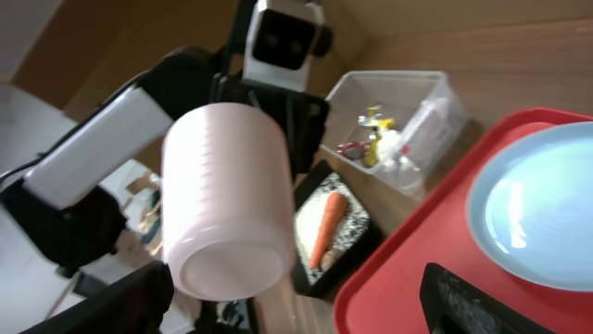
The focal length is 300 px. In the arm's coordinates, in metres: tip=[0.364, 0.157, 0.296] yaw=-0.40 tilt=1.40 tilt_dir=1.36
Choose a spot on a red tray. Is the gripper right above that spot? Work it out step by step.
Red tray: pixel (377, 307)
Going straight down, the gripper lands: below the image
Offset right in the image ≈ -0.157 m
Offset up in the image ≈ 0.148 m
Image right, in the arm's axes = (cos(yaw), sin(yaw)) = (cos(-0.40), sin(-0.40)) = (0.921, -0.389)
Image up, in the arm's axes = (-sin(yaw), cos(yaw)) = (0.389, 0.921)
Move = offset right × image right + offset up × image up = -0.157 × (0.921, -0.389) + 0.148 × (0.389, 0.921) = (-0.087, 0.197) m
New position = tip + move = (0.364, 0.157) + (-0.087, 0.197) = (0.277, 0.354) m
Length of the move = √((-0.087)² + 0.197²) = 0.215 m
Lined up (within 0.02 m)? 0.215 ≥ 0.02, so no
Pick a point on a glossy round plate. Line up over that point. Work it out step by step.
Glossy round plate: pixel (530, 202)
Going straight down, the gripper lands: below the image
Offset right in the image ≈ 0.071 m
Offset up in the image ≈ 0.184 m
Image right, in the arm's axes = (cos(yaw), sin(yaw)) = (cos(-0.40), sin(-0.40)) = (0.921, -0.389)
Image up, in the arm's axes = (-sin(yaw), cos(yaw)) = (0.389, 0.921)
Move = offset right × image right + offset up × image up = 0.071 × (0.921, -0.389) + 0.184 × (0.389, 0.921) = (0.137, 0.142) m
New position = tip + move = (0.364, 0.157) + (0.137, 0.142) = (0.501, 0.299) m
Length of the move = √(0.137² + 0.142²) = 0.197 m
Lined up before moving (within 0.02 m)? 0.197 ≥ 0.02, so no
